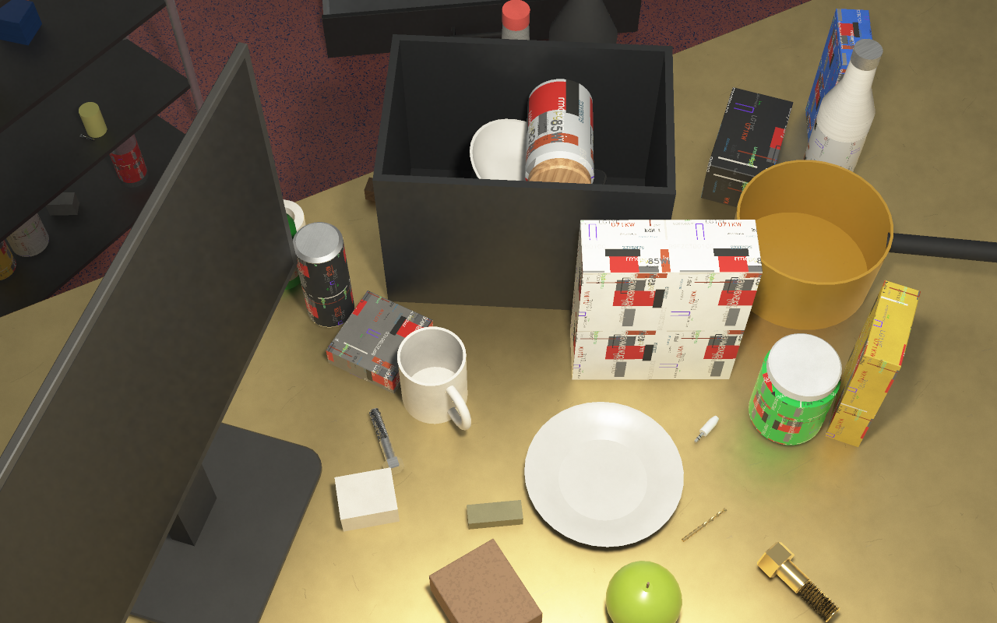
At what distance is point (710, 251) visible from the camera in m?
1.232

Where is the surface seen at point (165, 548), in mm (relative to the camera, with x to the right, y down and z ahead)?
(-334, 238, 1279)

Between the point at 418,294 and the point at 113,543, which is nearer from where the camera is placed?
the point at 113,543

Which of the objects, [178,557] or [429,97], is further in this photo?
[429,97]

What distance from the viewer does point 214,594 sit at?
1.254 metres

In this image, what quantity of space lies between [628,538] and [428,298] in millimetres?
359

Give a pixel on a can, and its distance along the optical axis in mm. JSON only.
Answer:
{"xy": [324, 273], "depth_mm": 1338}

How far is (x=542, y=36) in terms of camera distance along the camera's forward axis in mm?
2849

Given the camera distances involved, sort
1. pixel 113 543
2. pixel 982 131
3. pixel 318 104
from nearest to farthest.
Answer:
1. pixel 113 543
2. pixel 982 131
3. pixel 318 104

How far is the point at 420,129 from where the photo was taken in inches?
58.63

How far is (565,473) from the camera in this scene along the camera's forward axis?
1.331m

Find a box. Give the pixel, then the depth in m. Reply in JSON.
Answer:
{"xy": [745, 144], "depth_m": 1.493}

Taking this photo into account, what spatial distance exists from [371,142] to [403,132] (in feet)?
4.251

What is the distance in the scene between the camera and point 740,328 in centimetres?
130.6

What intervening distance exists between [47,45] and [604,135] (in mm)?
1235

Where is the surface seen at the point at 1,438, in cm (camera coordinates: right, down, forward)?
(-52.8, 13.5, 135.6)

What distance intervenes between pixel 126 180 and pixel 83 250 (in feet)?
0.572

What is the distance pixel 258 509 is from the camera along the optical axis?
1.302 metres

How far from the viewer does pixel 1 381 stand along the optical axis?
54.86 inches
